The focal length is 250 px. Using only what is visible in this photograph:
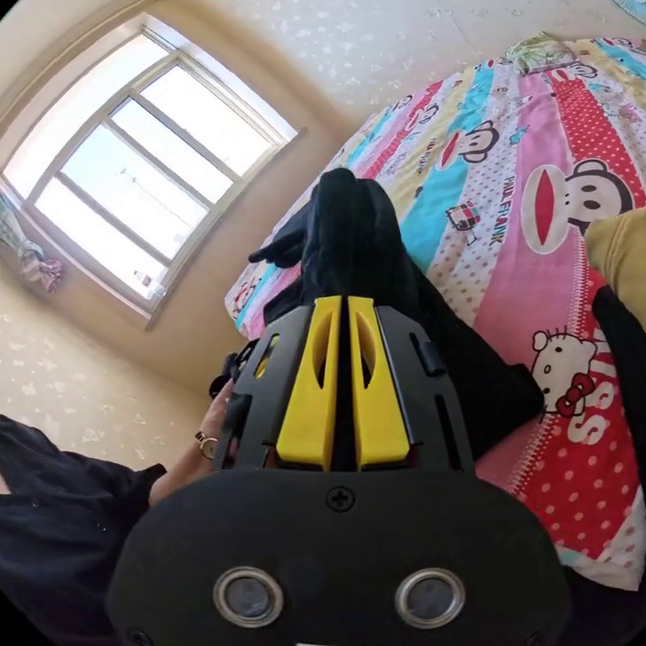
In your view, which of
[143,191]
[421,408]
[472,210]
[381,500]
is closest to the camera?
[381,500]

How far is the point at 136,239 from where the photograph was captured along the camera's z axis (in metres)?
1.380

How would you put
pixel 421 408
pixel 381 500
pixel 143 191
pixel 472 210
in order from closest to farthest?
pixel 381 500 < pixel 421 408 < pixel 472 210 < pixel 143 191

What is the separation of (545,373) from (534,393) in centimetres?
2.7

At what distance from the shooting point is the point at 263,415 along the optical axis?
7.0cm

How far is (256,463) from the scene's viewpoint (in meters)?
0.059

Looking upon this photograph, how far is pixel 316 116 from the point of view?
155.2 cm

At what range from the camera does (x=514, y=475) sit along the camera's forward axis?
0.470 feet

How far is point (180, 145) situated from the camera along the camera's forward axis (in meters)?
1.355

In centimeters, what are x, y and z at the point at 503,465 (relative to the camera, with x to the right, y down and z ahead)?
(14.9, 12.3, 15.4)

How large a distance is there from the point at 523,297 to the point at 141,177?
6.891 feet

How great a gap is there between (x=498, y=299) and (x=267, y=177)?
172.9 cm

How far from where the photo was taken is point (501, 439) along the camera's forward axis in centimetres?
16.5

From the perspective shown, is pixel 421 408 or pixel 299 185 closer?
pixel 421 408

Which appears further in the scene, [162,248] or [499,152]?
[162,248]

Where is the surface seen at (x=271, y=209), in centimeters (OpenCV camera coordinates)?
(-37.0, -77.6, 158.8)

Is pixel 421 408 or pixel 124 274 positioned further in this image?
pixel 124 274

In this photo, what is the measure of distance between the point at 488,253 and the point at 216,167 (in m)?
1.924

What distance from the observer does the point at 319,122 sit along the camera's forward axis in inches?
61.90

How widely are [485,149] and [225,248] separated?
151.8 cm

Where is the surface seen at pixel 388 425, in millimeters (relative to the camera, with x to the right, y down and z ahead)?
(18, 29, 66)

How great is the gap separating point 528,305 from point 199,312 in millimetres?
1683

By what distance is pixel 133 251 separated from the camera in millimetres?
1391
